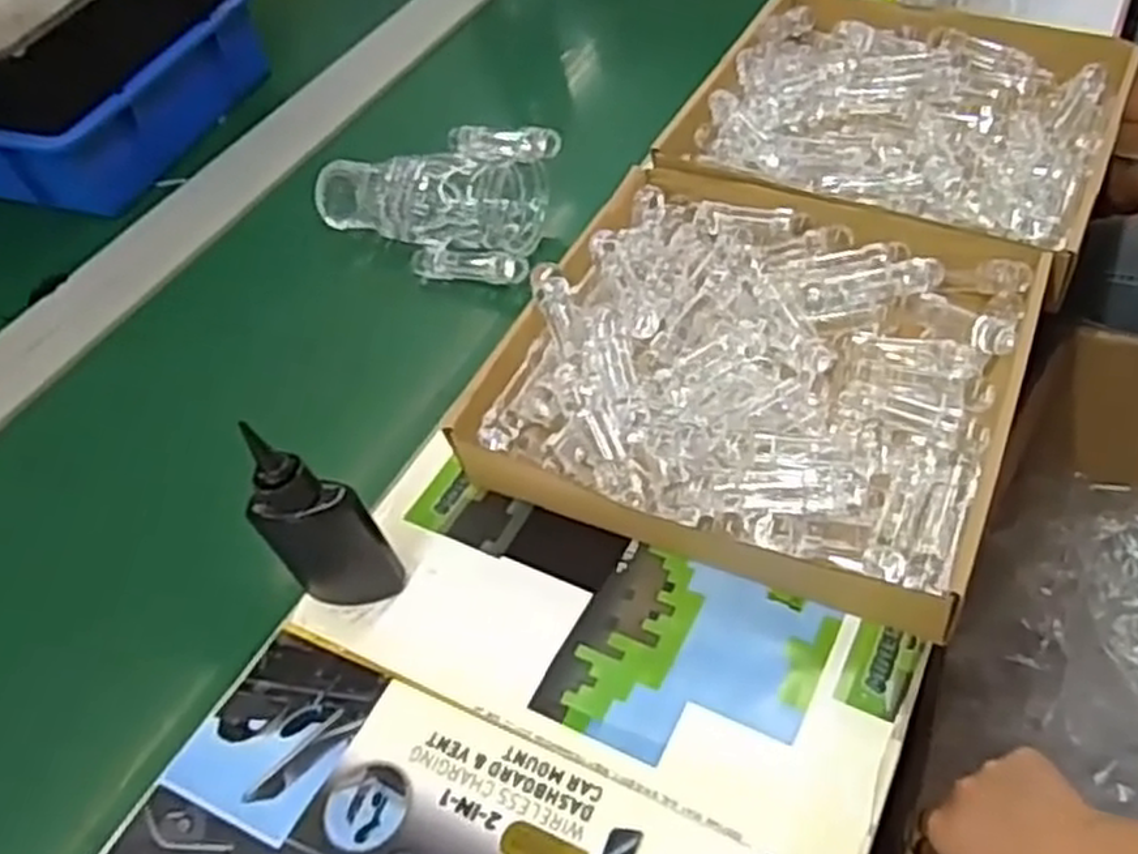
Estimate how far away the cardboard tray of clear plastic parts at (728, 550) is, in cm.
59.4
